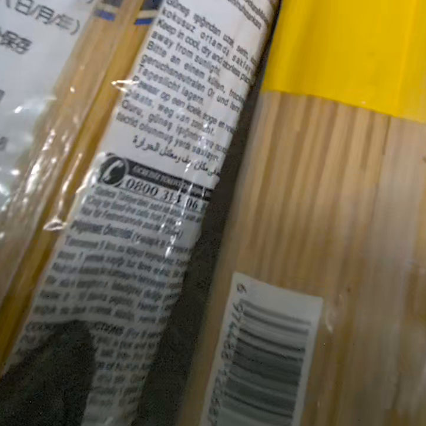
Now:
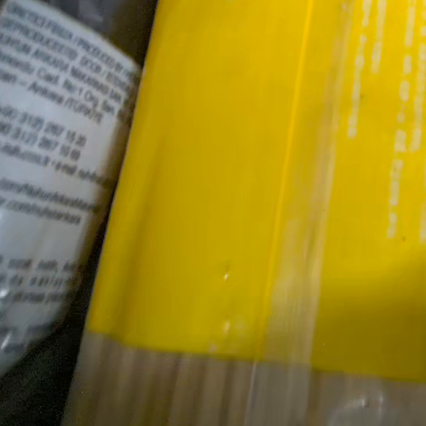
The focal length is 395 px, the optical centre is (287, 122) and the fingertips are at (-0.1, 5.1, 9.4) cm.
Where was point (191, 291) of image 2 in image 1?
[345, 66]
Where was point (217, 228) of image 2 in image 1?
[364, 26]
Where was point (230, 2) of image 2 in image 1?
out of view
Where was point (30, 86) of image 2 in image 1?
out of view
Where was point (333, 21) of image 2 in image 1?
out of view
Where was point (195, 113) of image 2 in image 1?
out of view
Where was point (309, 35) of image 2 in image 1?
out of view
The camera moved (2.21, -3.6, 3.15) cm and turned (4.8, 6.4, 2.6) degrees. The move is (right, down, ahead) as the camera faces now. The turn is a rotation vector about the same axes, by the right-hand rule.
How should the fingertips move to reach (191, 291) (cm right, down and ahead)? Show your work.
In image 1: (345, 66)
Lens distortion: small, but non-square pixels can throw off triangulation
Depth by eye ≈ 7.6 cm
Right of the camera ≈ -1.8 cm
Down from the camera ≈ 3.0 cm
Offset = (right, down, depth) - fingertips = (-1.8, 3.0, 7.6) - (-0.1, 5.1, 9.4) = (-1.7, -2.1, -1.8) cm
If I closed now, would that point be between the fingertips? no
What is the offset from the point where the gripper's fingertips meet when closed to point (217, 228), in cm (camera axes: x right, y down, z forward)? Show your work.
In image 1: (364, 26)
Lens distortion: small, but non-square pixels can throw off triangulation
Depth by eye ≈ 7.9 cm
Right of the camera = (x - centre x) × depth / focal length = (217 - 287) × 7.9 / 395 = -1.4 cm
Down from the camera = (y - centre y) × depth / focal length = (228 - 122) × 7.9 / 395 = 2.1 cm
Offset = (right, down, depth) - fingertips = (-1.4, 2.1, 7.9) - (-0.1, 5.1, 9.4) = (-1.3, -3.0, -1.5) cm
If I closed now, would that point be between the fingertips? no
